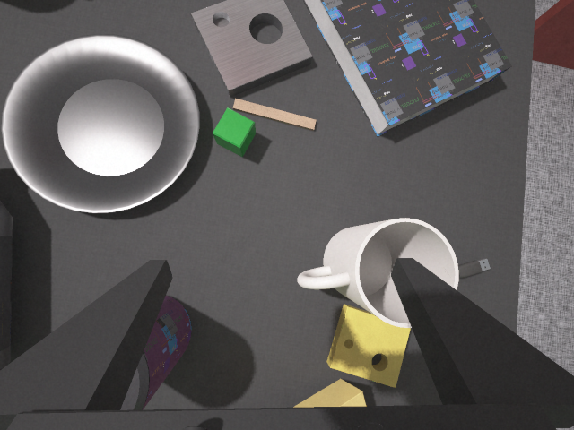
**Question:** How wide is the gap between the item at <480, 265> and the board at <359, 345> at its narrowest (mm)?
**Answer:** roughly 81 mm

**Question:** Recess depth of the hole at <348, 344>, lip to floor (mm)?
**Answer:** roughly 6 mm

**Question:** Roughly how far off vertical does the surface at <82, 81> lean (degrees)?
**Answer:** roughly 68 deg

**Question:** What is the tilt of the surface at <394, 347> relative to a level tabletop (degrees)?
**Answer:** roughly 0 deg

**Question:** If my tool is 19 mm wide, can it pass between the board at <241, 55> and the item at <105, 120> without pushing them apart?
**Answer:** yes

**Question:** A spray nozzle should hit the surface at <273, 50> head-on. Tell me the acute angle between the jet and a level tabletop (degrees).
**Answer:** roughly 90 deg

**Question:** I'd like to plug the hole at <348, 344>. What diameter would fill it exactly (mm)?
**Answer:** roughly 10 mm

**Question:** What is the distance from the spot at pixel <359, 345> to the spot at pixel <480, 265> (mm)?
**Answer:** roughly 165 mm

